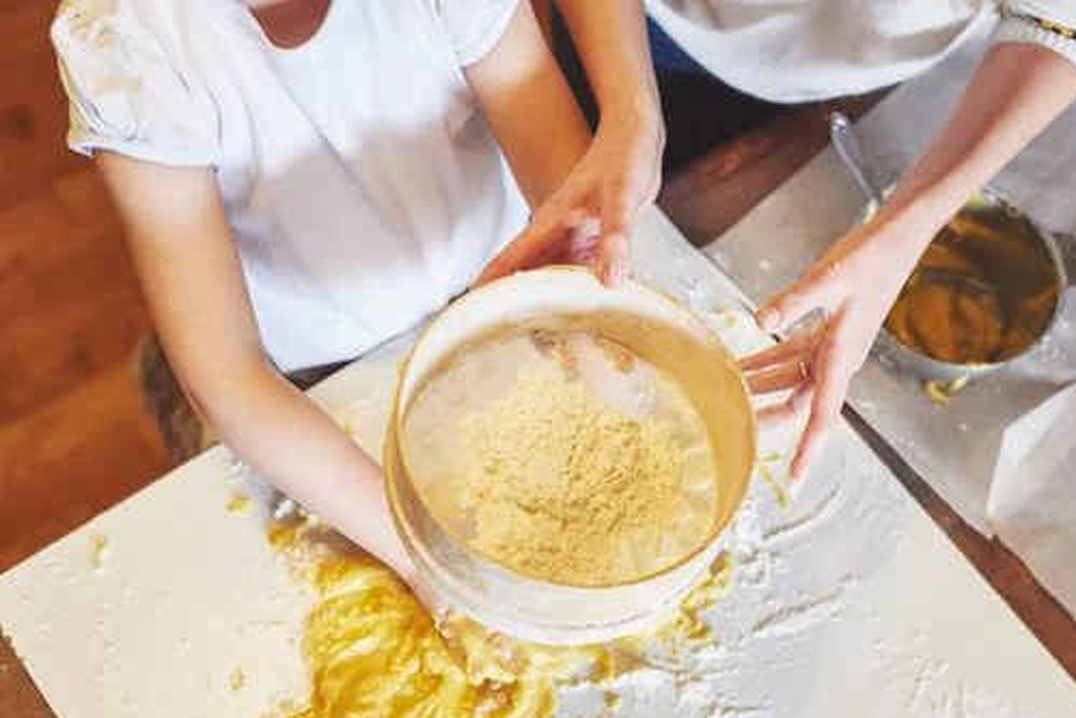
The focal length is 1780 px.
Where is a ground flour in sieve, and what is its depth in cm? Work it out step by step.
Position in the image: (578, 486)
Edge pixels: (462, 447), (708, 529)
Apparent size = √((708 - 462)² + (529 - 447)²) = 259 px
Real size ≈ 15.0 cm
Depth = focal length × real size / apparent size = 1780 × 15.0 / 259 = 103.1 cm
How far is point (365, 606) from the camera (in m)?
1.261
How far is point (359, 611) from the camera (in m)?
1.260
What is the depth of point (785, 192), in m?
1.479
